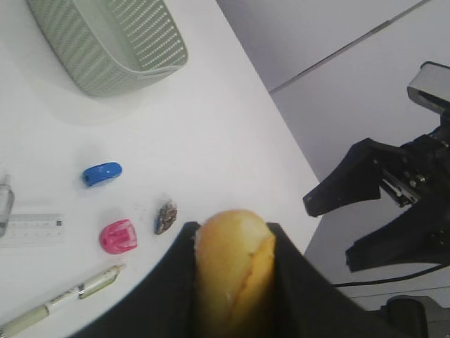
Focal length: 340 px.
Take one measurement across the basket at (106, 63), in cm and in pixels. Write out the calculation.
Physical size ≈ 17.4 cm
Edge pixels: (51, 48), (185, 48)
Apparent size = 185 − 51 = 134 px
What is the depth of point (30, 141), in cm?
38.1
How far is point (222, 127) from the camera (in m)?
0.653
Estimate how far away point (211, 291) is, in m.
0.086
